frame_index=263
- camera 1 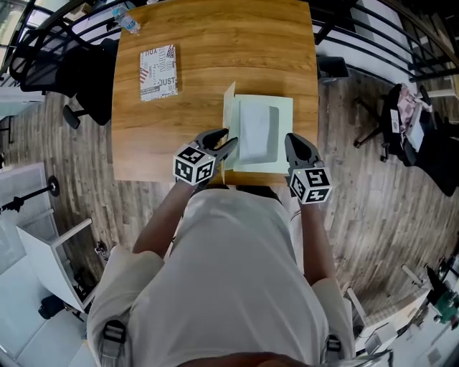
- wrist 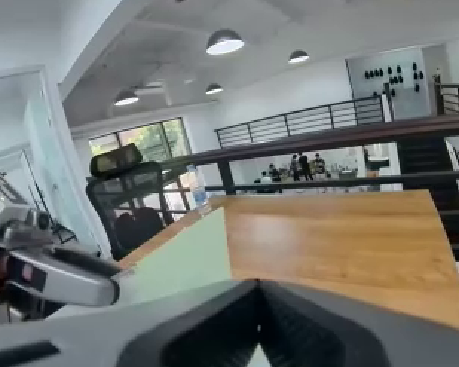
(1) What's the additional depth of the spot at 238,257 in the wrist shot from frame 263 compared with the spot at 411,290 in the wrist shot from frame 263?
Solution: 0.31 m
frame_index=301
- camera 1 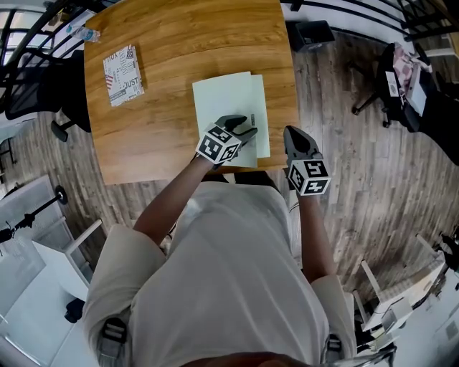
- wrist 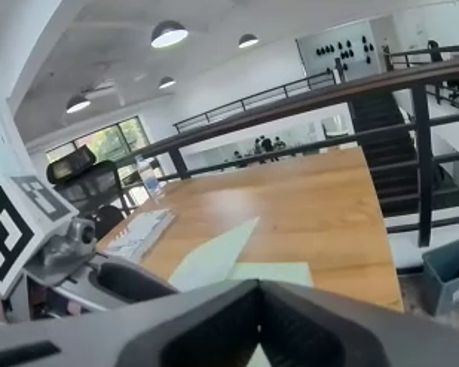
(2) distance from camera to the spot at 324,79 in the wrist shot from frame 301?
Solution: 6.00 m
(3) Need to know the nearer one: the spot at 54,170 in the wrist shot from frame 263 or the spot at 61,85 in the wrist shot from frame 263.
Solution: the spot at 61,85 in the wrist shot from frame 263
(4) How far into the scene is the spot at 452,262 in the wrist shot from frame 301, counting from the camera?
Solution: 0.70 m
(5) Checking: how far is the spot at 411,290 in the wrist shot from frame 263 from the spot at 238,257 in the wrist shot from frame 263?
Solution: 0.45 m
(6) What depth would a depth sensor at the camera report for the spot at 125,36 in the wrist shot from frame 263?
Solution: 4.07 m
